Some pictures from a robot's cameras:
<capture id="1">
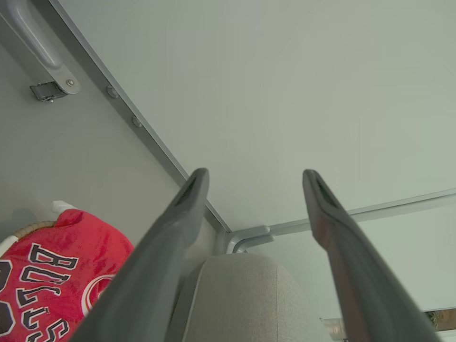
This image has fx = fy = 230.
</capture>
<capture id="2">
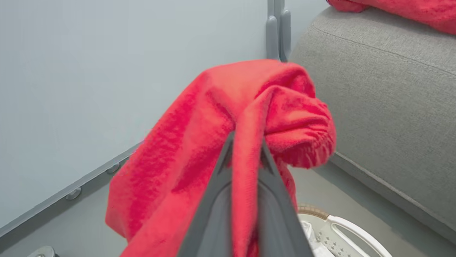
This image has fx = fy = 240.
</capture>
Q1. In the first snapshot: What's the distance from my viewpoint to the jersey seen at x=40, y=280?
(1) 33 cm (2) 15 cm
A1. 1

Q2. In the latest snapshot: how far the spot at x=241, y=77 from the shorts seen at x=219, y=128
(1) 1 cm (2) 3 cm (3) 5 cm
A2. 2

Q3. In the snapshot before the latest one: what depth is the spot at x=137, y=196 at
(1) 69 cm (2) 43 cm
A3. 1

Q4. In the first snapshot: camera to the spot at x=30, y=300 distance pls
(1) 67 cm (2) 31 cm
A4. 2

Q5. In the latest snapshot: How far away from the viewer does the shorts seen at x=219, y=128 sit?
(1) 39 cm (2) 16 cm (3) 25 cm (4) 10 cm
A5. 4

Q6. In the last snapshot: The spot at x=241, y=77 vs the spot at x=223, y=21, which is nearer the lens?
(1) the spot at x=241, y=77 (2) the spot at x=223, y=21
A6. 1

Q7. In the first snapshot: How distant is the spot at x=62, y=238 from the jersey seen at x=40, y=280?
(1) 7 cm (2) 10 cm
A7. 1

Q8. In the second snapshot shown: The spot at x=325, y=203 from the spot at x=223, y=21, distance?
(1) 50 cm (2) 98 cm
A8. 1

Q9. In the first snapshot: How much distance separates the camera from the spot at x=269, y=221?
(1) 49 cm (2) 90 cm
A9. 2

